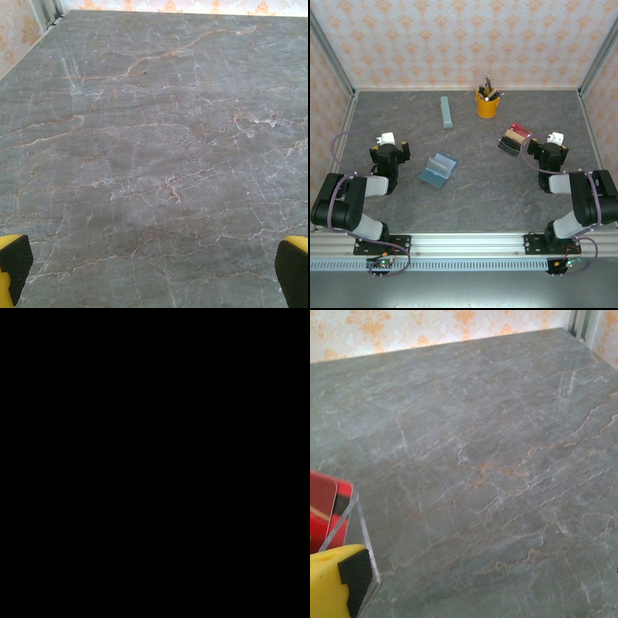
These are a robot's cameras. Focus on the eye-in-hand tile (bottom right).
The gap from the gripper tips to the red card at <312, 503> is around 9.8 centimeters.
